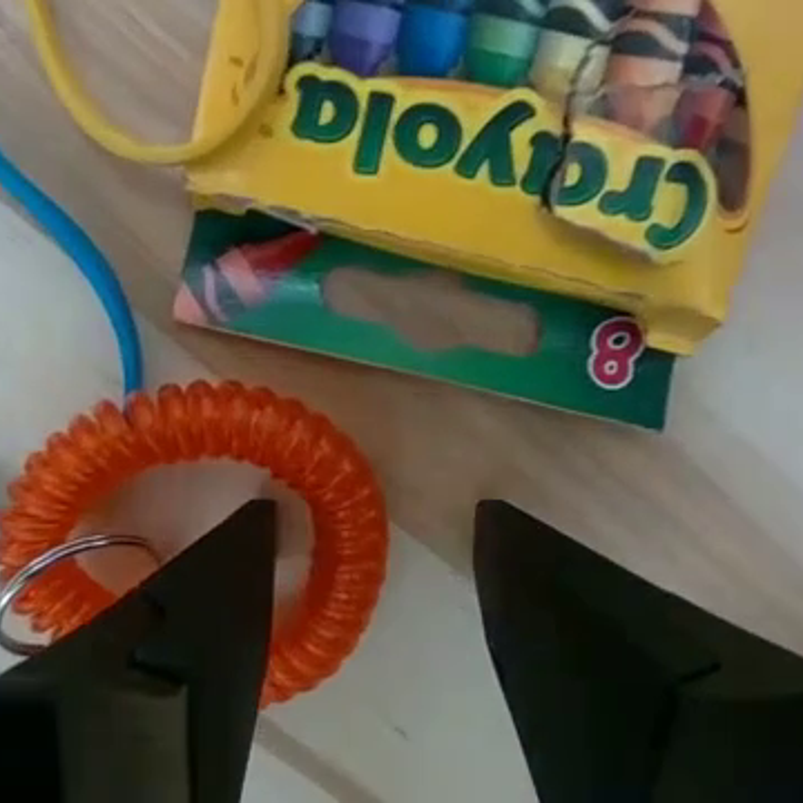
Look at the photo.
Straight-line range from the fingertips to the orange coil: 3.2 cm.
